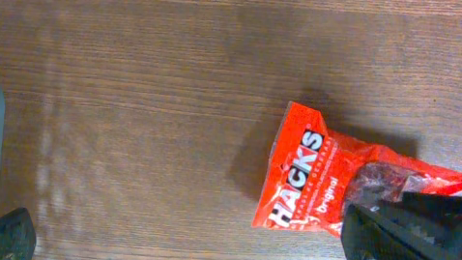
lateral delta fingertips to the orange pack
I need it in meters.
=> Right by 0.116 meters.
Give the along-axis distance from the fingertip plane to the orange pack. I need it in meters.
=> Around 0.138 meters.
